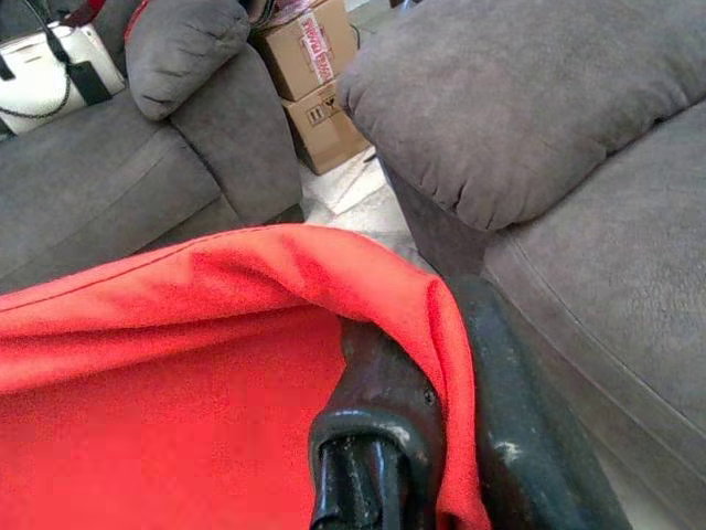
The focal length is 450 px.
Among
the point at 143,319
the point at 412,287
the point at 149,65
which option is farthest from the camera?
the point at 149,65

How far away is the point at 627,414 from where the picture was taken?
1.288 feet

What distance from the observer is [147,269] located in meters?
0.085

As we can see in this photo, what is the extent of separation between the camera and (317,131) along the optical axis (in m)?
1.264

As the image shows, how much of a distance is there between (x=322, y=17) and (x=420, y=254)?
2.404ft

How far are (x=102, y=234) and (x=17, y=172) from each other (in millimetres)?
221

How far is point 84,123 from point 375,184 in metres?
0.721

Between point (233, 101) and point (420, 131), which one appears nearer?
point (420, 131)

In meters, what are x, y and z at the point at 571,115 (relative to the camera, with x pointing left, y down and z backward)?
(-0.201, -0.133, -0.408)

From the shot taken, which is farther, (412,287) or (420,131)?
(420,131)

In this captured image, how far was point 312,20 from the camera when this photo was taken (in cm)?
110.4

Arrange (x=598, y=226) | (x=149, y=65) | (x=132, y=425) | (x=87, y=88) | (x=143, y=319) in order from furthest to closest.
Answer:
1. (x=87, y=88)
2. (x=149, y=65)
3. (x=598, y=226)
4. (x=132, y=425)
5. (x=143, y=319)

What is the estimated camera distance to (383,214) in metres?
1.166

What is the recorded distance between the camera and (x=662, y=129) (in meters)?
0.447

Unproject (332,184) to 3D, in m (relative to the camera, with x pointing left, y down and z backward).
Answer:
(0.060, -0.220, -1.315)

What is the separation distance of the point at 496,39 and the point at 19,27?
123.0 centimetres

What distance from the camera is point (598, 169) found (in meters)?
0.446

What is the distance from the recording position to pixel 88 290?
0.089m

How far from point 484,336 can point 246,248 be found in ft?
0.134

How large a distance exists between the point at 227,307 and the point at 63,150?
1067 mm

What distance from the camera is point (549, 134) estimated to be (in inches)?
16.02

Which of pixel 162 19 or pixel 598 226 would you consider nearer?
pixel 598 226

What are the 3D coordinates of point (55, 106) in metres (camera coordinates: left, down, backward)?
(0.724, -0.373, -1.085)
